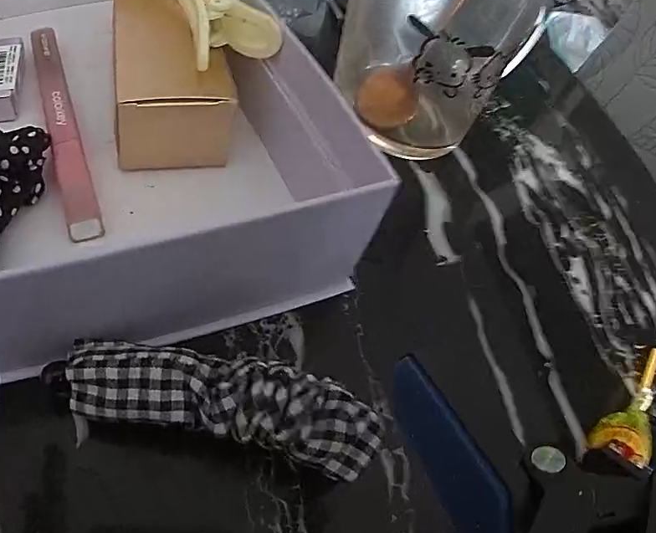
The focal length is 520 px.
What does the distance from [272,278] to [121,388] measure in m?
0.057

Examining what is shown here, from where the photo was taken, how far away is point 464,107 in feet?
0.706

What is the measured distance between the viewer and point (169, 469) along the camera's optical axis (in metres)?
0.142

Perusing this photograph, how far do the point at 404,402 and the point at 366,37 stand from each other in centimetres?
15.2

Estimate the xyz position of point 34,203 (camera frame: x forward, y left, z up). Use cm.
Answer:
(17.0, 11.0, 2.2)

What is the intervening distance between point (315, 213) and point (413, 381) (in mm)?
54

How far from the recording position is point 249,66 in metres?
0.208

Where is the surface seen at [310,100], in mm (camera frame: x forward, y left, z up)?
(181, 5, 60)

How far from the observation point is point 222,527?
137 mm

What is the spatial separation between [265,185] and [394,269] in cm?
6.3

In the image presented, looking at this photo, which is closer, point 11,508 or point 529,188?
point 11,508

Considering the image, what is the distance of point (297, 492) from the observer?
0.490 feet

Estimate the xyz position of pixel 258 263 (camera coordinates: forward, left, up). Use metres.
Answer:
(0.147, 0.020, 0.001)

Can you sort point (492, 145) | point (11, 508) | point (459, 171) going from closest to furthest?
point (11, 508) < point (459, 171) < point (492, 145)

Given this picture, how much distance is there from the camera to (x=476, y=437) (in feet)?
0.295

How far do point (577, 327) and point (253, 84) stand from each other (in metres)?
0.183

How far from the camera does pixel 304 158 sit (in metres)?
0.192

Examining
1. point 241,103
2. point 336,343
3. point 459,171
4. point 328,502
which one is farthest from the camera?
point 459,171

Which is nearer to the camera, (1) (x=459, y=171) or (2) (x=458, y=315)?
(2) (x=458, y=315)

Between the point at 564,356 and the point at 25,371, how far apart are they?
209 millimetres

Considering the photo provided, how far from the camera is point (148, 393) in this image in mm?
127

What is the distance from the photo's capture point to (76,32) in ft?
0.766

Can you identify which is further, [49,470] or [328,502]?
[328,502]
